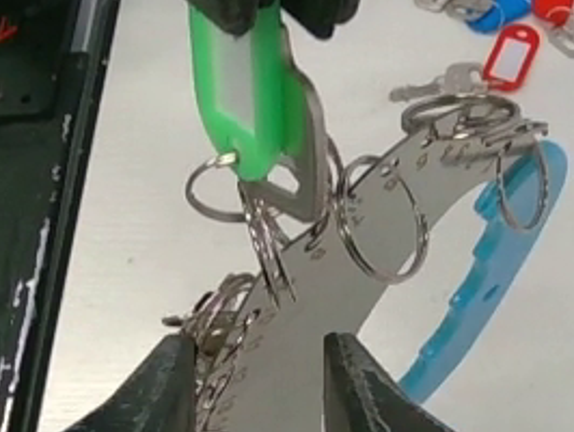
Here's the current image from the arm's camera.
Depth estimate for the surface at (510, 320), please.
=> approximately 0.387 m
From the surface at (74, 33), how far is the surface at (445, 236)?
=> approximately 0.257 m
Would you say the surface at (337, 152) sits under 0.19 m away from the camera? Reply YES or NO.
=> NO
